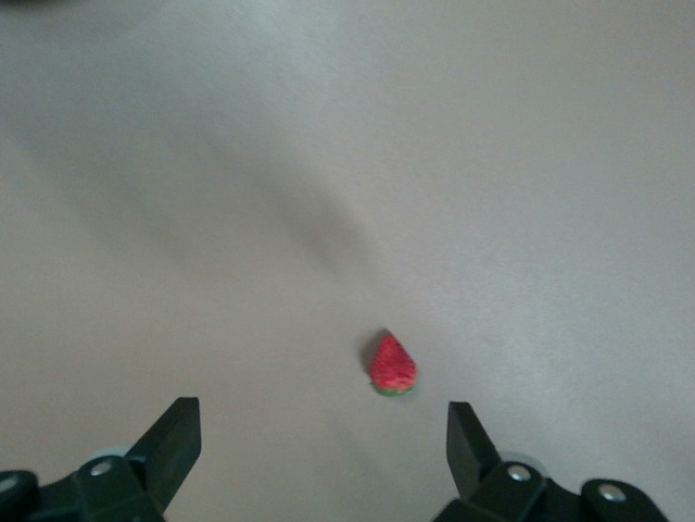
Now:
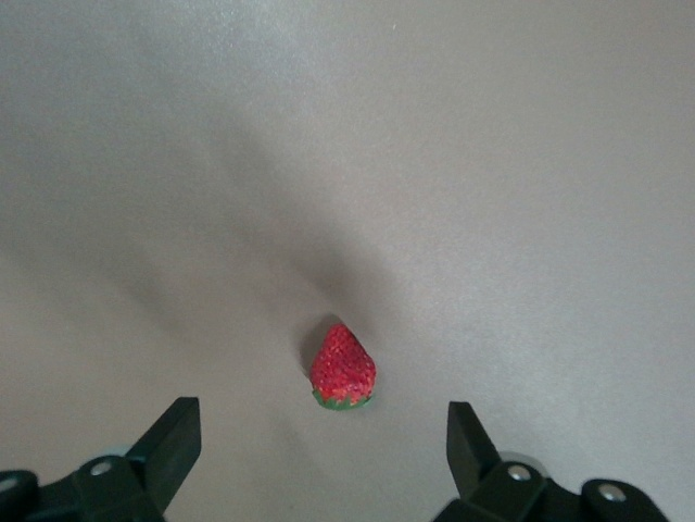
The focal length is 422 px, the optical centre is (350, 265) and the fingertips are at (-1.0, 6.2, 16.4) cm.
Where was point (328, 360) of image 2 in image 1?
[382, 360]
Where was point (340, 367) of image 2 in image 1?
[391, 365]
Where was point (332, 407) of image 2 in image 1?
[385, 394]
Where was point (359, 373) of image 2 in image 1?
[404, 370]
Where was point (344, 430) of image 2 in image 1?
[392, 412]
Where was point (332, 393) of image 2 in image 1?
[385, 384]
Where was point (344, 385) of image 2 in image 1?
[394, 378]
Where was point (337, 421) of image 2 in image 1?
[387, 405]
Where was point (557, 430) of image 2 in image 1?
[553, 416]
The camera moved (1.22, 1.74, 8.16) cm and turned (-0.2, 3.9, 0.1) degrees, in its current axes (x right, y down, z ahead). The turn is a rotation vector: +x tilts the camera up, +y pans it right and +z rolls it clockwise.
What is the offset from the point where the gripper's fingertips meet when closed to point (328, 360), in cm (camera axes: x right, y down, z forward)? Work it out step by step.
Match in image 1: (382, 360)
Lens distortion: small
Without the rotation = (382, 360) rotated by (0.2, -3.9, -0.1) degrees = (353, 358)
Shift in x = 353 - 328 = 25 px
Pixels from centre = 353 - 350 = 3 px
Depth = (focal length * move right - pixels from centre * move ahead) / shift = (422 * 1.22 - 3 * 8.16) / 25 = (514.84 - 24.48) / 25 = 490.36 / 25 = 19.6 cm
Right of the camera = (x - centre x) * depth / focal length = (328 - 350) * 19.6 / 422 = -1.0 cm
Down from the camera = (y - centre y) * depth / focal length = (360 - 265) * 19.6 / 422 = 4.4 cm
Offset = (right, down, depth) - fingertips = (-1.0, 4.4, 19.6) - (-1.0, 6.2, 16.4) = (0.0, -1.8, 3.2) cm
Would the fingertips close on that exact spot? no
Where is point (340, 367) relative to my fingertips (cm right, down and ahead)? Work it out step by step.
Match in image 1: (391, 365)
Lens distortion: small
Without the rotation = (391, 365) rotated by (0.2, -3.9, -0.1) degrees = (362, 363)
Shift in x = 362 - 340 = 22 px
Pixels from centre = 362 - 350 = 12 px
Depth = (focal length * move right - pixels from centre * move ahead) / shift = (422 * 1.22 - 12 * 8.16) / 22 = (514.84 - 97.92) / 22 = 416.92 / 22 = 19.0 cm
Right of the camera = (x - centre x) * depth / focal length = (340 - 350) * 19.0 / 422 = -0.5 cm
Down from the camera = (y - centre y) * depth / focal length = (367 - 265) * 19.0 / 422 = 4.6 cm
Offset = (right, down, depth) - fingertips = (-0.5, 4.6, 19.0) - (-1.0, 6.2, 16.4) = (0.5, -1.6, 2.6) cm
Would the fingertips close on that exact spot? no
